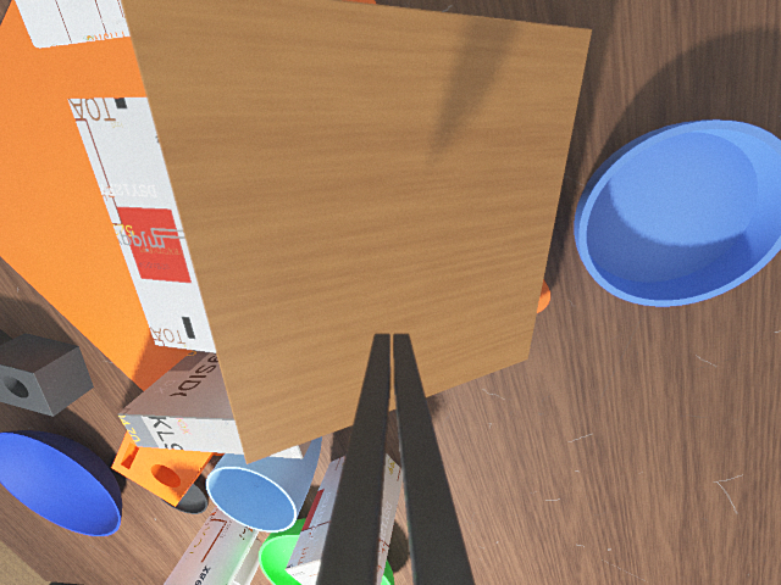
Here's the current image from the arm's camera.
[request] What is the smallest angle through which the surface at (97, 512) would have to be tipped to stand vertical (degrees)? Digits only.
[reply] 51
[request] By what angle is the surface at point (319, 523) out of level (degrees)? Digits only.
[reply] 90
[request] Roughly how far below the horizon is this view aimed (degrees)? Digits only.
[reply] 61
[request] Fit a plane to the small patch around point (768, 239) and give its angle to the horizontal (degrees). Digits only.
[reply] 88
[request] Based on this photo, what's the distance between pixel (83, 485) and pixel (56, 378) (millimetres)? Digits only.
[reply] 237
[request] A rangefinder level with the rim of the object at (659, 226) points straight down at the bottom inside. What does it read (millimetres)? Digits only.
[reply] 20
